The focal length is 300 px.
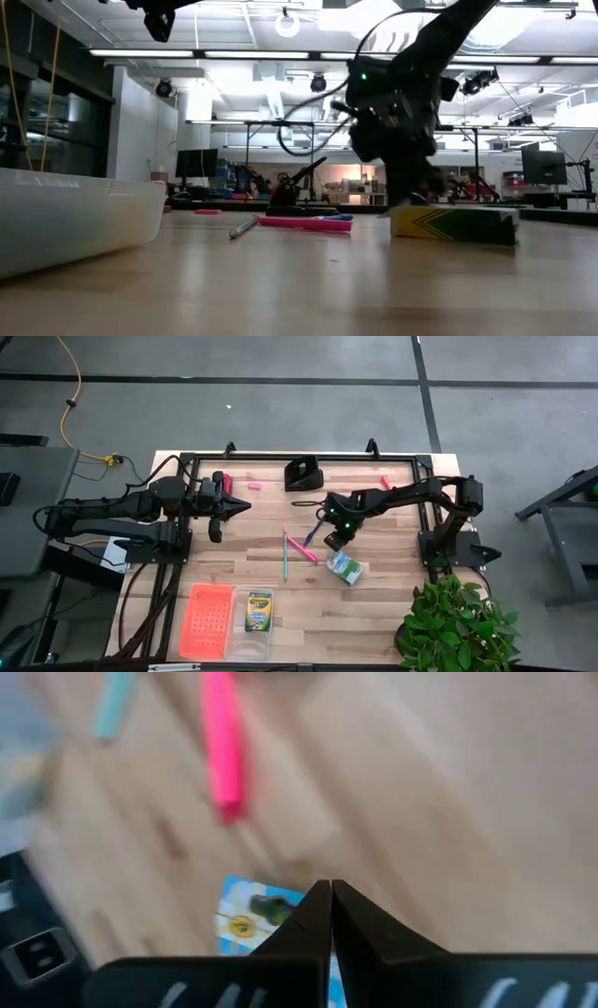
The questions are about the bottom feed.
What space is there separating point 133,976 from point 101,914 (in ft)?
1.010

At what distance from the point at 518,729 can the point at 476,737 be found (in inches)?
0.44

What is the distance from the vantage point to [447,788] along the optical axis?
0.336 feet

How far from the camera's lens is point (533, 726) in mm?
86

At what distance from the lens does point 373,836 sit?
4.78 inches

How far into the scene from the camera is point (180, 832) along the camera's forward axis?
0.186 meters

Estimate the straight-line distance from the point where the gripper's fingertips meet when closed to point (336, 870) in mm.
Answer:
27

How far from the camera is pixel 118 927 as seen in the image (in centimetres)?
27.3

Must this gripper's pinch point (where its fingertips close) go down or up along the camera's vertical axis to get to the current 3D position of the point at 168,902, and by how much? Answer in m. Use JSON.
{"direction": "down", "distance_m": 0.027}

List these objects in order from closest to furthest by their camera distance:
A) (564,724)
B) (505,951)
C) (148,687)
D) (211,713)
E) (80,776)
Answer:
(564,724) < (505,951) < (211,713) < (148,687) < (80,776)

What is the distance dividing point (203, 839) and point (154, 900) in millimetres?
87

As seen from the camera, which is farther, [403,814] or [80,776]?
[80,776]

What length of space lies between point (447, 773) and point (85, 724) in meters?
0.233

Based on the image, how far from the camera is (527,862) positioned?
0.097 meters

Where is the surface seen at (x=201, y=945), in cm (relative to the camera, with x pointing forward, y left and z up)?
(21.1, 7.2, -7.5)

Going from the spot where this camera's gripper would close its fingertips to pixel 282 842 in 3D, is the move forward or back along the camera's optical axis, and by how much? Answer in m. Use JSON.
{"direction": "forward", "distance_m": 0.037}

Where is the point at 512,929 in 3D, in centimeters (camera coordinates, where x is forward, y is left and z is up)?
(10.5, -7.2, -3.2)

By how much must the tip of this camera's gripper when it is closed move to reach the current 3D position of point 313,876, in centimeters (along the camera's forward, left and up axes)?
(3.3, 0.6, 0.1)

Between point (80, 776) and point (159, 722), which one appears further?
point (80, 776)

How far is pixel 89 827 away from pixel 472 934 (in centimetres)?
27.8

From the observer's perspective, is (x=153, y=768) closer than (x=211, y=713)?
No

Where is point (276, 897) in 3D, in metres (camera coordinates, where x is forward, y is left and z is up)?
(0.157, 0.015, -0.030)

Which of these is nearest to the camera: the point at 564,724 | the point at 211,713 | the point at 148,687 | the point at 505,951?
the point at 564,724

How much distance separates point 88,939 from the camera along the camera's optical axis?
31.0 centimetres

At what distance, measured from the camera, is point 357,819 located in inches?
4.84

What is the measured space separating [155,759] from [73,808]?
0.130 metres

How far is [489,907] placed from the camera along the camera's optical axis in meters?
0.106
